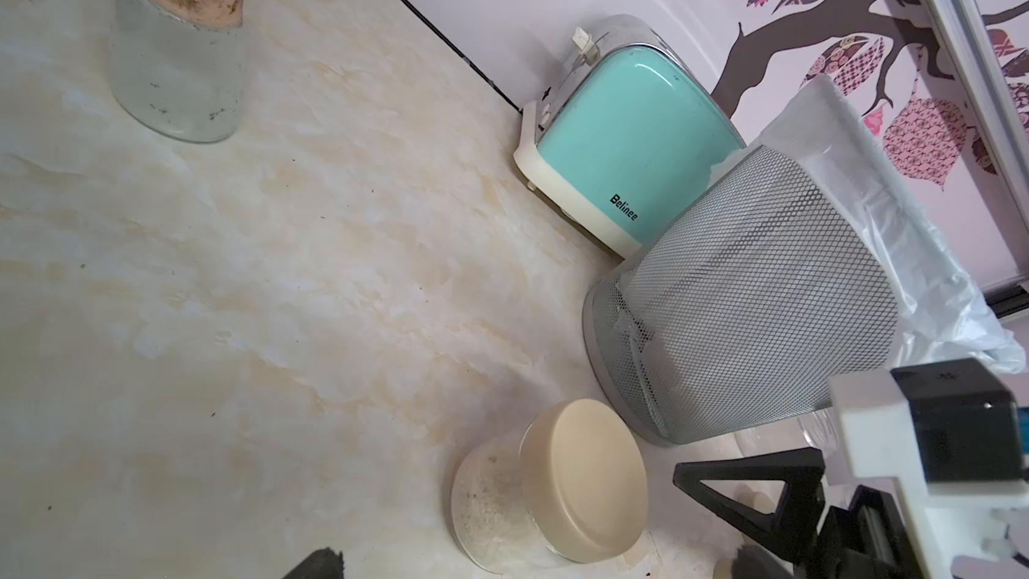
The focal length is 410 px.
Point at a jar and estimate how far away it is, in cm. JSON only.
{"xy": [550, 486], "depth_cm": 20.1}
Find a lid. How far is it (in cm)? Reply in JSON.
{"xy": [583, 474], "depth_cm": 21.4}
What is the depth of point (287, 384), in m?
0.246
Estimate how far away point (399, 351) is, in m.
0.302
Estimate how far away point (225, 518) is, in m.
0.204
